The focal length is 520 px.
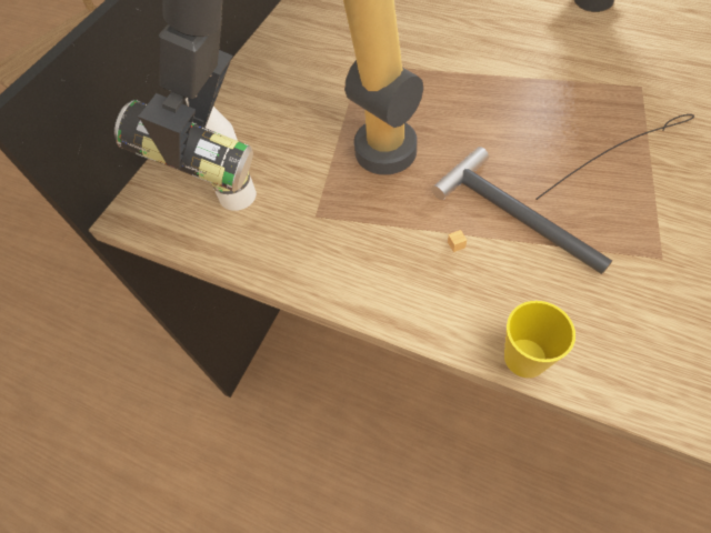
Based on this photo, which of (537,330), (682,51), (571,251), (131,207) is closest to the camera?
(537,330)

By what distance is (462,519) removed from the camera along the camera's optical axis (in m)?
1.339

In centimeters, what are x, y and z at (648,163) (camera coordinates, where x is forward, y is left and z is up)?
(83.1, -47.1, 16.5)

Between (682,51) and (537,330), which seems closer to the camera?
(537,330)

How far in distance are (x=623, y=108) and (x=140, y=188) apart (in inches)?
33.00

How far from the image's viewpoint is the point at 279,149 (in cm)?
90.4

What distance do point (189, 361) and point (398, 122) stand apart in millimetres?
1148

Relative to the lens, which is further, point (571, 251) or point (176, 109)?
point (571, 251)

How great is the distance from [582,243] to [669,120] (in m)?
0.332

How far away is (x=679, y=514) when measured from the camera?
1.307 m

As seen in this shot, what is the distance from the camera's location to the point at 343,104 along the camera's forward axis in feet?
3.122

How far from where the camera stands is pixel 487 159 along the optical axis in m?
0.841

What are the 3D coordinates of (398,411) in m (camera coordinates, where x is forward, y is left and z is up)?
(1.495, -0.123, -0.416)

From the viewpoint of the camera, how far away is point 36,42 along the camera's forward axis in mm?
1769

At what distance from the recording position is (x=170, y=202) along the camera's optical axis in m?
0.858

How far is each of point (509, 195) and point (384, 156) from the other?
204mm

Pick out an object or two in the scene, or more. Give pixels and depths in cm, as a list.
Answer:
- can (199,153): 54.4 cm
- block (457,241): 75.5 cm
- cup (537,338): 67.4 cm
- hammer (517,209): 77.3 cm

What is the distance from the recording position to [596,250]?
2.383ft
